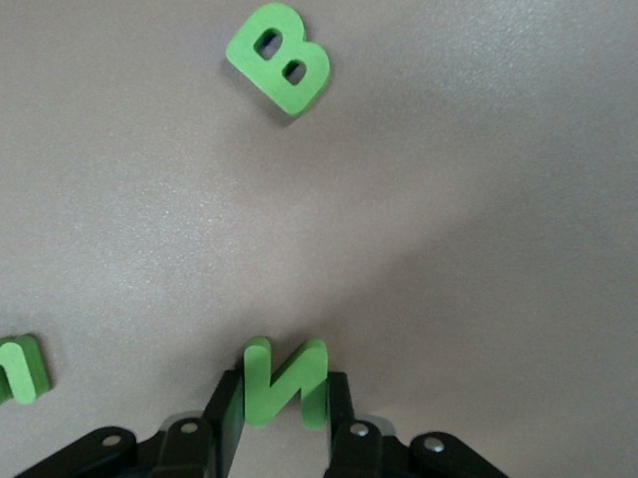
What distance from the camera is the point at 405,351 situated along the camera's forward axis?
155mm

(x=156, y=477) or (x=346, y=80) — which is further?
(x=346, y=80)

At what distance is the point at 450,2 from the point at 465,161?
2.03 inches

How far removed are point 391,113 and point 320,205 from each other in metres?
0.04

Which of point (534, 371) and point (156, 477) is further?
point (534, 371)

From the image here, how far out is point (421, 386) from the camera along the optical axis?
157mm

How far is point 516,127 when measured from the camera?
14.5 cm

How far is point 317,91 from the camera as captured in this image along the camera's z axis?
0.447ft

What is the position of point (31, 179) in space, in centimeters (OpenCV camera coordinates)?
(-10.2, -2.1, 14.8)

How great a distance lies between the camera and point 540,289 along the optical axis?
0.15 meters

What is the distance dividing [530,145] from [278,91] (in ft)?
0.28

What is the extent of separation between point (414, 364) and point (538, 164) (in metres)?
0.08

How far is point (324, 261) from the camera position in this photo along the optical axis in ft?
0.50

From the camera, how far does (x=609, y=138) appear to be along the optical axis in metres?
0.15

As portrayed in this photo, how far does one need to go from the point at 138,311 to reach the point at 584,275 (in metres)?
0.16

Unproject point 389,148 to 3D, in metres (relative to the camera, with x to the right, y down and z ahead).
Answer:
(0.024, -0.031, 0.146)

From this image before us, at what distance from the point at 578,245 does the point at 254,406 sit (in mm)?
127

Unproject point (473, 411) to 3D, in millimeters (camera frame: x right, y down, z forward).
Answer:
(58, 65, 158)

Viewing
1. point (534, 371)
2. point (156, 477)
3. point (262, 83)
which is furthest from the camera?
point (534, 371)

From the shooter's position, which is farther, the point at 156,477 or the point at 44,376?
the point at 44,376

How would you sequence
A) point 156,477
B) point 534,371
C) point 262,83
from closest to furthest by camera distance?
1. point 156,477
2. point 262,83
3. point 534,371

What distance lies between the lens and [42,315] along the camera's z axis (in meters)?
0.15

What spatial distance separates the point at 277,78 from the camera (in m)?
0.14
